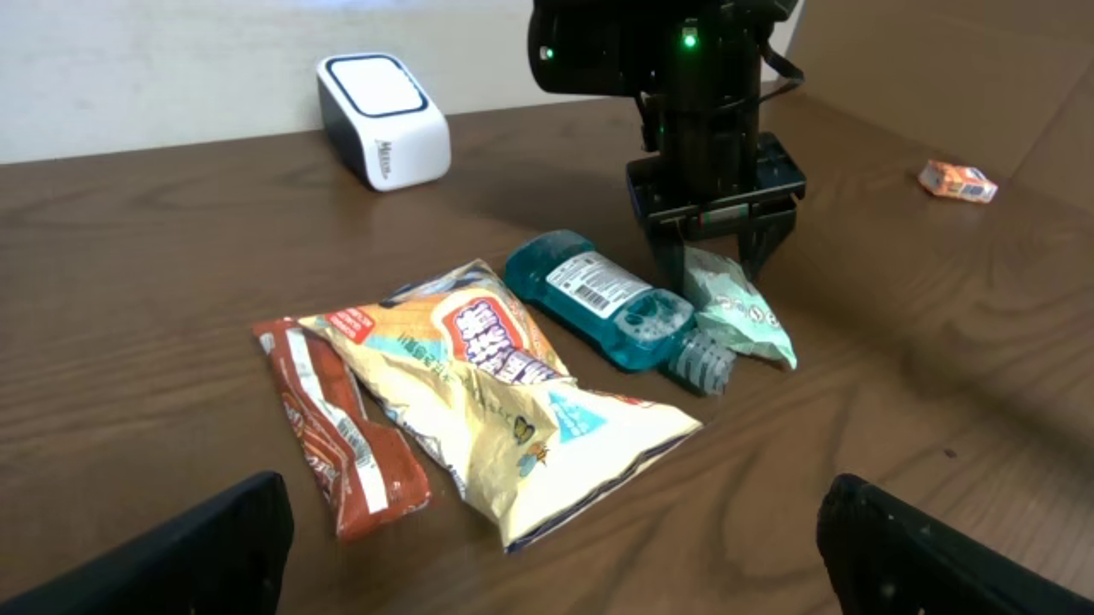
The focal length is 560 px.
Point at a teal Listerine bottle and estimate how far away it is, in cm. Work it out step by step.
Position in the image: (633, 316)
Edge pixels: (516, 250), (727, 380)
Apparent size = sqrt((727 - 516)^2 + (380 - 250)^2) = 248 px
Physical size ≈ 17.4 cm
Depth = focal length * physical size / apparent size = 560 * 17.4 / 248 = 39.3 cm
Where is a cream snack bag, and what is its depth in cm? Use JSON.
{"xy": [541, 443], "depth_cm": 24.5}
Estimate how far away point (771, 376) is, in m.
0.397
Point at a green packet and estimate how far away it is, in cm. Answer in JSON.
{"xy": [735, 316], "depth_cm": 37.8}
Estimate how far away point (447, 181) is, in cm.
55.4
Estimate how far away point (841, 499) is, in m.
0.088
